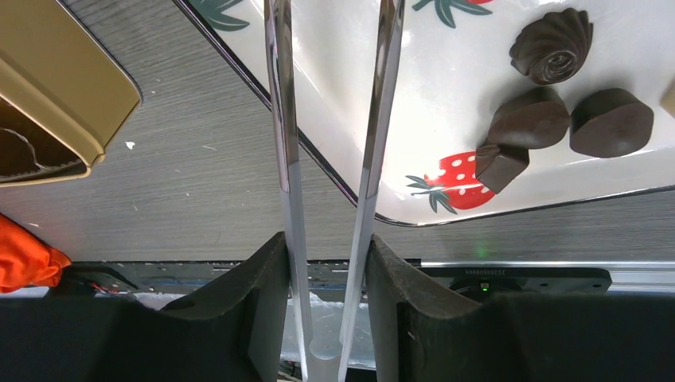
Would a person facing the camera need to reach to their left to get the white strawberry tray near [460, 79]?
(1) no (2) yes
(2) yes
If this photo were cut into a left photo and a right photo, which one, left or right, would the white strawberry tray near [460, 79] mostly be missing from?
(1) left (2) right
(1) left
